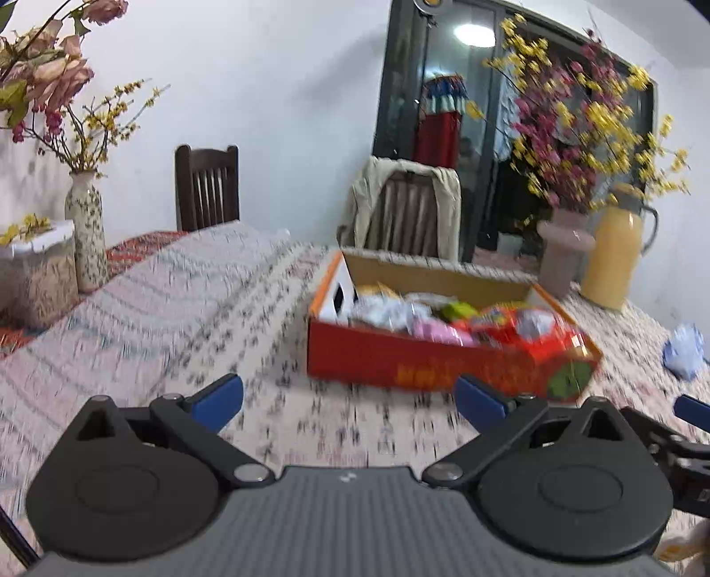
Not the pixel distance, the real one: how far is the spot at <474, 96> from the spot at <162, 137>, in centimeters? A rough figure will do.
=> 210 cm
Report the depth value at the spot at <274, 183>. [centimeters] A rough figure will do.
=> 177 cm
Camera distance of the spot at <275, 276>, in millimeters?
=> 575 mm
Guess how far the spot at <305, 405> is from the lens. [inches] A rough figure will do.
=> 11 in
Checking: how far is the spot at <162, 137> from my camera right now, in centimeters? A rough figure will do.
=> 72 cm
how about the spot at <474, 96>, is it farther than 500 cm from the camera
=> No
